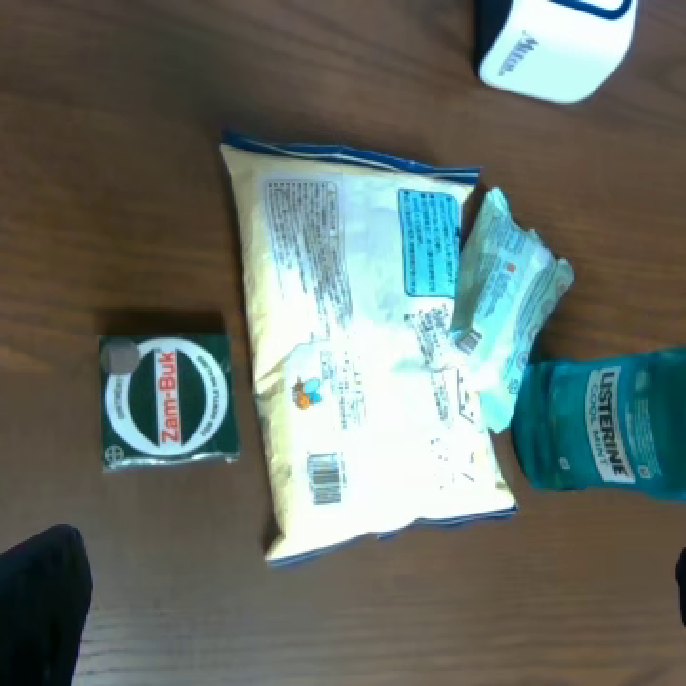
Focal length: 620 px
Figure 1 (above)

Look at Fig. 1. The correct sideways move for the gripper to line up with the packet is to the right.
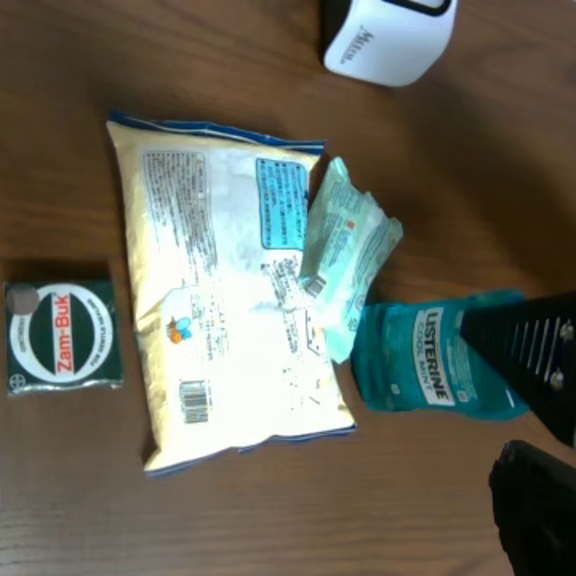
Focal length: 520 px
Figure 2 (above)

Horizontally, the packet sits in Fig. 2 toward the right.
